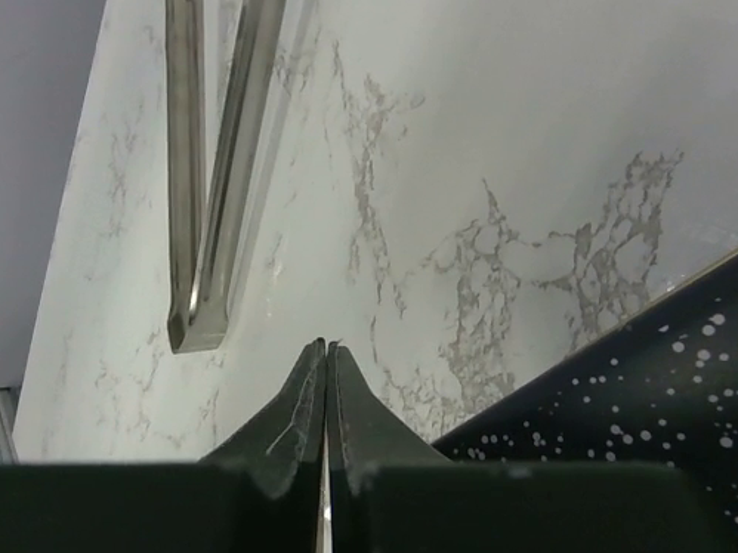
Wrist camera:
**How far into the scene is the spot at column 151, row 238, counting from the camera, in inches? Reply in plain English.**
Relative to the camera, the spot at column 151, row 238 sits at a depth of 14 inches.

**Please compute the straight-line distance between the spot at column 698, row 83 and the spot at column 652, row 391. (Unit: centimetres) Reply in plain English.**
Measured in 3D, the distance from the spot at column 698, row 83 to the spot at column 652, row 391 is 10 centimetres.

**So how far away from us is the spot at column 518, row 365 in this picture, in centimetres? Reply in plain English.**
The spot at column 518, row 365 is at a depth of 18 centimetres.

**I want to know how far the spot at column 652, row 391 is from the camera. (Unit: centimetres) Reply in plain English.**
The spot at column 652, row 391 appears at a camera distance of 9 centimetres.

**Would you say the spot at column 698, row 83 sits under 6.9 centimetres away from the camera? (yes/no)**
No.

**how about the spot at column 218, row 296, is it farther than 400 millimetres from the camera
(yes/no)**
No.

